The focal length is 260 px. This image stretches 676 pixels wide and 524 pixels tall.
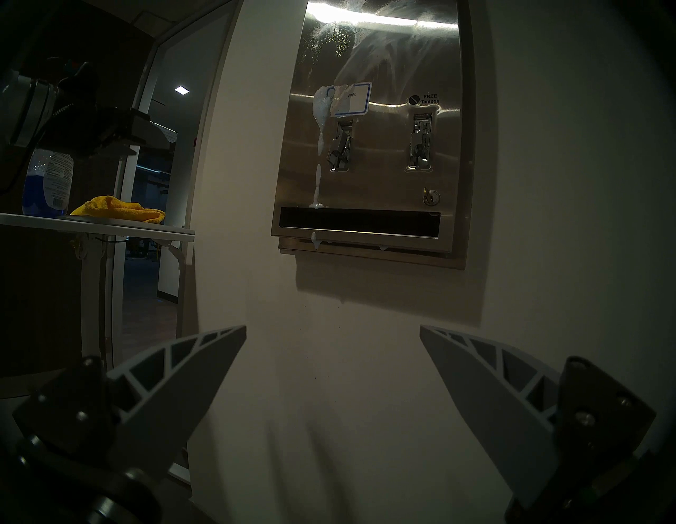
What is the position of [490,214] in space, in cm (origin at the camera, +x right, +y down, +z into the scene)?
(22.9, -6.6, 35.5)

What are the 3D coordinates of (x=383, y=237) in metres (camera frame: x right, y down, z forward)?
(0.072, -0.033, 0.374)

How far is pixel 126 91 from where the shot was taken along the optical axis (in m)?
1.370

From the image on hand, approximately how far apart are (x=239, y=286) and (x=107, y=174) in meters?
1.609

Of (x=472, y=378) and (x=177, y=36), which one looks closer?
(x=472, y=378)

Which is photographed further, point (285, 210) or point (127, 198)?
point (127, 198)

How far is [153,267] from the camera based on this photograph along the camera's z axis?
4.292 meters

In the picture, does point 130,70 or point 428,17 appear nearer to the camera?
point 428,17

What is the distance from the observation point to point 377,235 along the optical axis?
377mm

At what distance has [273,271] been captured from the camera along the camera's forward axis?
1.691 ft

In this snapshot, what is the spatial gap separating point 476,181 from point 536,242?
12.2 cm

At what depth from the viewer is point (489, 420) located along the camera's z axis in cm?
6.6

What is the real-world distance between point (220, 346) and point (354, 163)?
1.196 ft

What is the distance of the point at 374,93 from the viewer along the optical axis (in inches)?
15.09

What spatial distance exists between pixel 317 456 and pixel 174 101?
12.792 ft

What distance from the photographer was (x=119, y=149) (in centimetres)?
28.2

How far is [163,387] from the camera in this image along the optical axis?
0.197 ft

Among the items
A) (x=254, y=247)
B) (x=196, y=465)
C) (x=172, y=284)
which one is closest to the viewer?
(x=254, y=247)

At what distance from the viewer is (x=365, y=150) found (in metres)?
0.387

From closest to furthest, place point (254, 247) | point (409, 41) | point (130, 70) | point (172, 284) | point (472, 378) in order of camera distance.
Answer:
point (472, 378) → point (409, 41) → point (254, 247) → point (130, 70) → point (172, 284)

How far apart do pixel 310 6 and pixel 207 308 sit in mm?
712

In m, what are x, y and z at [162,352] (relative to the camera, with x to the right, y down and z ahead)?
(-0.053, 0.029, 0.074)

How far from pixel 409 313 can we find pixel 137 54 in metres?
2.283
